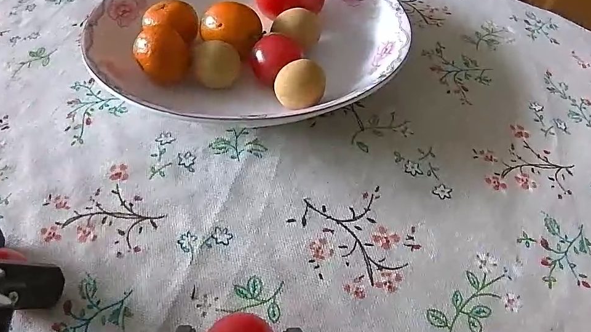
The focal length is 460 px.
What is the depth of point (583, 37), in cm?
26.4
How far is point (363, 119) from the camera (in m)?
0.23
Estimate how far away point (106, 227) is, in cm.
20.8
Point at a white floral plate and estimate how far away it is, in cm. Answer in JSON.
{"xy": [361, 50], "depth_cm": 24.6}
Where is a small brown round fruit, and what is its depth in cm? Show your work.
Position in the image: (300, 83)
Endpoints: (274, 90), (325, 78)
Size in pixels = sqrt((325 - 274)**2 + (90 - 78)**2) = 52 px
Physical size ~ 2.5 cm
Distance from the camera = focal length * physical size / size in pixels = 460 * 2.5 / 52 = 22.1 cm
